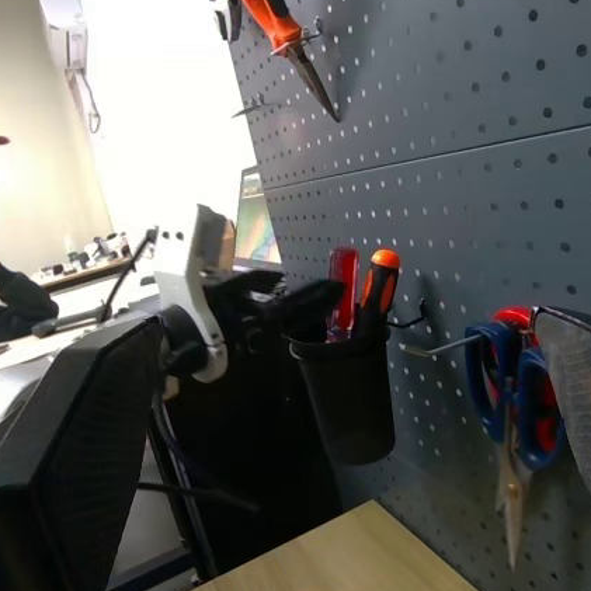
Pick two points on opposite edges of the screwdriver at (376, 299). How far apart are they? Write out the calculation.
Physical size ~ 6.4 cm
Edges: (370, 330), (386, 250)
Apparent size = sqrt((386 - 370)**2 + (330 - 250)**2) = 82 px
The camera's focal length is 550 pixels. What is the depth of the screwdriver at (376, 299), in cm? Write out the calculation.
Distance from the camera = focal length * physical size / apparent size = 550 * 6.4 / 82 = 42.9 cm
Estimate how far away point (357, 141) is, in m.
0.462
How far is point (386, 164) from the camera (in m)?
0.434
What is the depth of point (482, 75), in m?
0.314
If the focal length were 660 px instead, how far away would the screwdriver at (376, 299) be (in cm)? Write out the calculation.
Distance from the camera = focal length * physical size / apparent size = 660 * 6.4 / 82 = 51.5 cm
